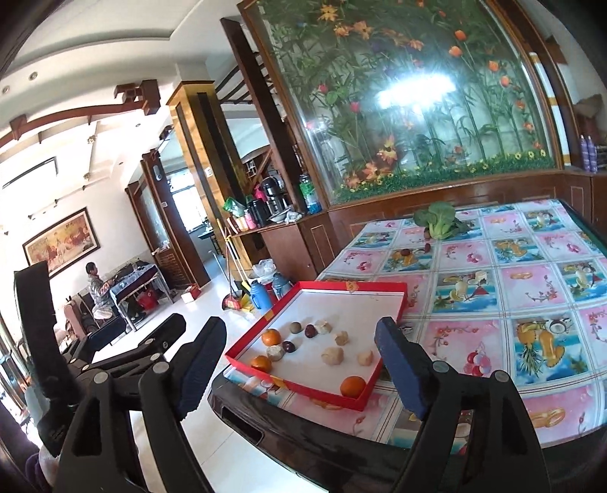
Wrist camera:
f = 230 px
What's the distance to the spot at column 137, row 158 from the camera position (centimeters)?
309.2 cm
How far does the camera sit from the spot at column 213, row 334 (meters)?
0.101 m
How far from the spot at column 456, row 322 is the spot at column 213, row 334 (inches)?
14.0 in
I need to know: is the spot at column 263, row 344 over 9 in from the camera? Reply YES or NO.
YES
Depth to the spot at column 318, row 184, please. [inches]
66.3 in
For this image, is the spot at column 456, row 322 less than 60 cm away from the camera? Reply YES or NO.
YES
